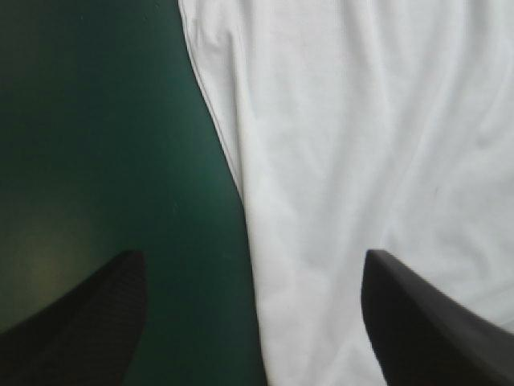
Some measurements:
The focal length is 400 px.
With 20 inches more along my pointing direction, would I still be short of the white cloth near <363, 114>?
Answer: Nope
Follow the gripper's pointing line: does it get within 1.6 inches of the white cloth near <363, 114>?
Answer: Nope
